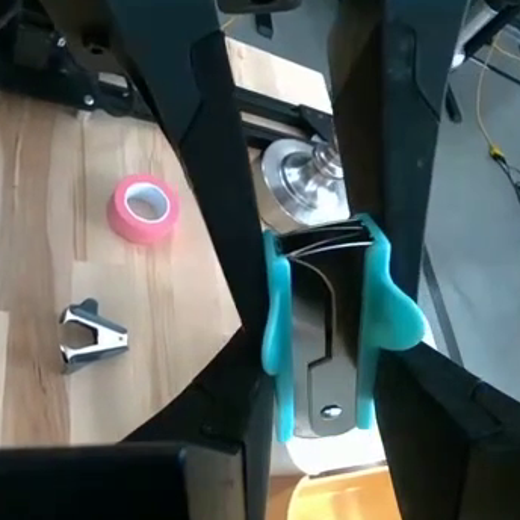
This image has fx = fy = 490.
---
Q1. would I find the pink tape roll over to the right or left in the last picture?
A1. left

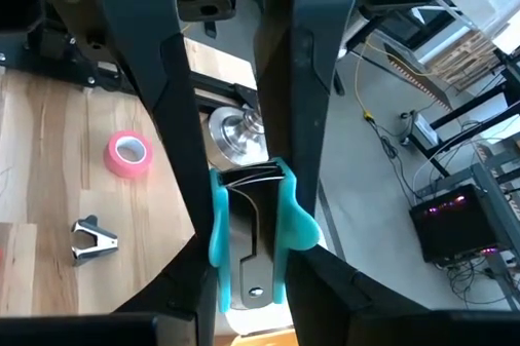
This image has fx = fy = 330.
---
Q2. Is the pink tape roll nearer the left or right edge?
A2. left

